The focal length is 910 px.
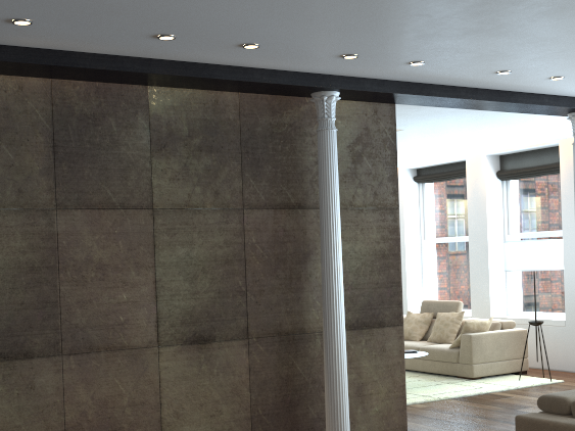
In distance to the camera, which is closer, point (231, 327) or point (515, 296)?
point (231, 327)

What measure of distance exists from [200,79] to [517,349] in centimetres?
684

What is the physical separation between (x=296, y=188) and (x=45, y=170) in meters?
2.04

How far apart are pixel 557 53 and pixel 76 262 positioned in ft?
12.2

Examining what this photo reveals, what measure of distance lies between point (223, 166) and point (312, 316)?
4.62 feet

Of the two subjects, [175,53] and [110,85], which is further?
[110,85]

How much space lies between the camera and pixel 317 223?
7.35 m

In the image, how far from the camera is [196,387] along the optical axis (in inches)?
263

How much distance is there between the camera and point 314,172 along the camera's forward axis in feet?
24.2

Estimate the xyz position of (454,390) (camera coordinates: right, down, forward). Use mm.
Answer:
(1932, 2020, 10372)

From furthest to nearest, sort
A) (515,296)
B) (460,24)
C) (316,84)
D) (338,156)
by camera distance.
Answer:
(515,296)
(338,156)
(316,84)
(460,24)

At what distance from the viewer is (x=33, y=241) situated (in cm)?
611

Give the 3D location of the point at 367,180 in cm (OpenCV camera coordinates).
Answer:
(67, -29, 765)

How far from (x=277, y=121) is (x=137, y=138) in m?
1.21

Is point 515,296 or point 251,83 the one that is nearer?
point 251,83

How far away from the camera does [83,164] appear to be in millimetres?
6332

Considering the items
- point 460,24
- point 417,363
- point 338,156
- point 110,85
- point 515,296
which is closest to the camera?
point 460,24

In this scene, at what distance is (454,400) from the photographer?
32.1 ft

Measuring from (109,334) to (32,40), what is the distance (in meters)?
2.08

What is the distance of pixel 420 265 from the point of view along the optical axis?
1471 centimetres

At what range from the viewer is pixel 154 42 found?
18.9ft

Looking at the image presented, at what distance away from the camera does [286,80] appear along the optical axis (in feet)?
22.2

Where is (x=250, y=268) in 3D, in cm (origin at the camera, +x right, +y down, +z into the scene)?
(-28, 41, 699)
